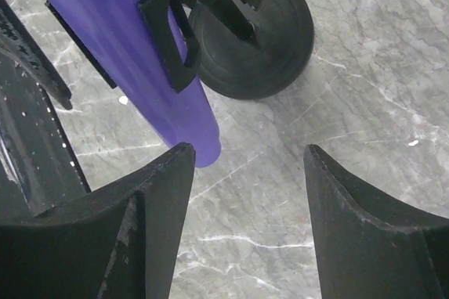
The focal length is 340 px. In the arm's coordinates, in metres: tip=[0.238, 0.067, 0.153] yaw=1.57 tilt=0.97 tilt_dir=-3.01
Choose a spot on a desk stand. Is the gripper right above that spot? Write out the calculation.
Desk stand: pixel (258, 41)
Where the gripper would land: (287, 146)
Offset right in the picture ≈ -0.023 m
Offset up in the picture ≈ 0.091 m
Picture right, in the arm's axes = (cos(yaw), sin(yaw)) = (cos(1.57), sin(1.57)) = (0.001, 1.000)
Picture up, in the arm's axes = (-sin(yaw), cos(yaw)) = (-1.000, 0.001)
Move = offset right * picture right + offset up * picture up = -0.023 * (0.001, 1.000) + 0.091 * (-1.000, 0.001) = (-0.091, -0.023) m
New position = tip + move = (0.238, 0.067) + (-0.091, -0.023) = (0.147, 0.044) m
Length of the move = sqrt((-0.091)^2 + (-0.023)^2) = 0.094 m
Lined up (within 0.02 m)? 0.094 >= 0.02, so no
